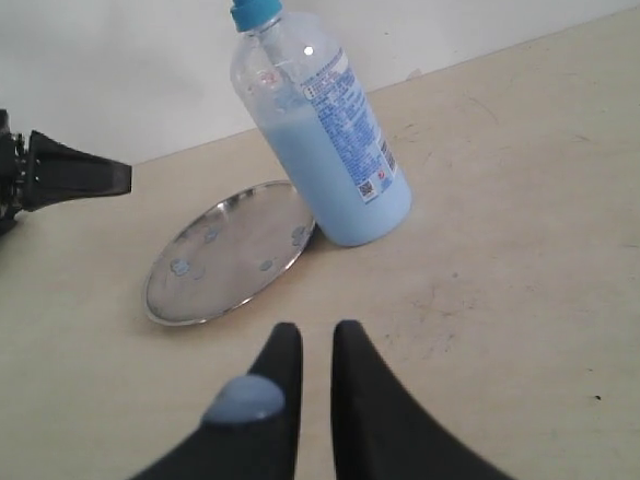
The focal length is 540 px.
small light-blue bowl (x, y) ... Not in this picture
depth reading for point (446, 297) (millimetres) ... 248
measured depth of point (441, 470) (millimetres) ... 67
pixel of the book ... Not in the image
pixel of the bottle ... (327, 140)
